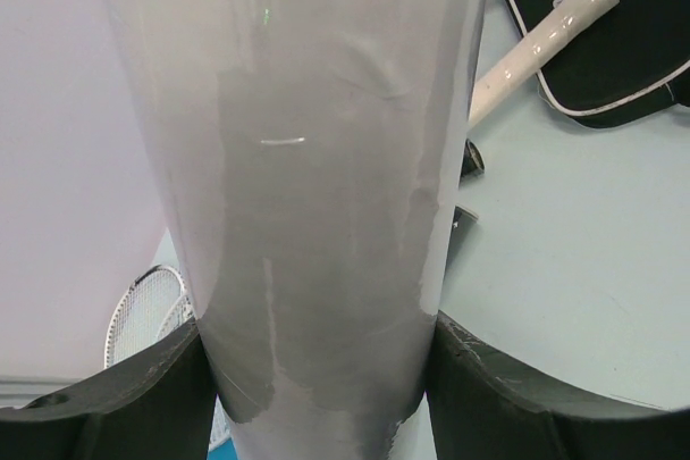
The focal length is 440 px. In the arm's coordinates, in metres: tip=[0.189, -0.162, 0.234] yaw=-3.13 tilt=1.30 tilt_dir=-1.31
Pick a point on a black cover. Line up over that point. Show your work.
Black cover: at (623, 72)
Spot straight below the gripper: (537, 364)
Offset right in the image ≈ 0.090 m
Offset up in the image ≈ 0.185 m
Image right, in the arm's axes = (cos(yaw), sin(yaw)) = (cos(-3.13), sin(-3.13)) = (-1.000, -0.012)
Image up, in the arm's axes = (-sin(yaw), cos(yaw)) = (0.012, -1.000)
Move = offset right · image right + offset up · image up = 0.090 · (-1.000, -0.012) + 0.185 · (0.012, -1.000) = (-0.088, -0.186) m
New position = tip + move = (0.189, -0.162) + (-0.088, -0.186) = (0.101, -0.348) m
Distance to move = √((-0.088)² + (-0.186)²) = 0.206 m
Lined up before moving (within 0.02 m)? 0.206 ≥ 0.02, so no
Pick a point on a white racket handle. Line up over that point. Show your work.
White racket handle: at (570, 19)
Spot straight below the gripper: (537, 364)
Offset right in the image ≈ 0.069 m
Offset up in the image ≈ 0.234 m
Image right, in the arm's axes = (cos(yaw), sin(yaw)) = (cos(-3.13), sin(-3.13)) = (-1.000, -0.012)
Image up, in the arm's axes = (-sin(yaw), cos(yaw)) = (0.012, -1.000)
Move = offset right · image right + offset up · image up = 0.069 · (-1.000, -0.012) + 0.234 · (0.012, -1.000) = (-0.066, -0.235) m
New position = tip + move = (0.189, -0.162) + (-0.066, -0.235) = (0.123, -0.397) m
Distance to move = √((-0.066)² + (-0.235)²) = 0.244 m
Lined up before moving (within 0.02 m)? 0.244 ≥ 0.02, so no
